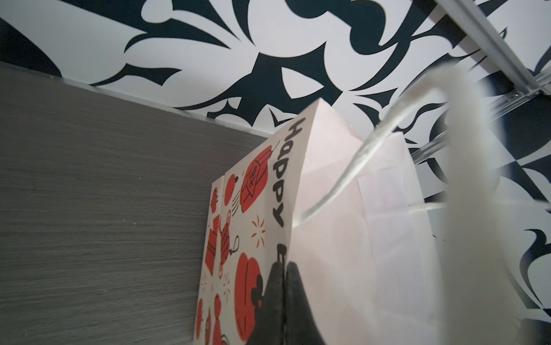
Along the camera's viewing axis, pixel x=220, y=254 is 17.5 cm out.
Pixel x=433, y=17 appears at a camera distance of 37.4 cm.
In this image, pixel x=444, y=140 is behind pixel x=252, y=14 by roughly 35.5 cm.
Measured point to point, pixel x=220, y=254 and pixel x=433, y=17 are 53.1 cm apart.
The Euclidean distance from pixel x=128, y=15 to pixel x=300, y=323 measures 45.1 cm.
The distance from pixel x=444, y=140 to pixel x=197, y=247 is 83.7 cm.
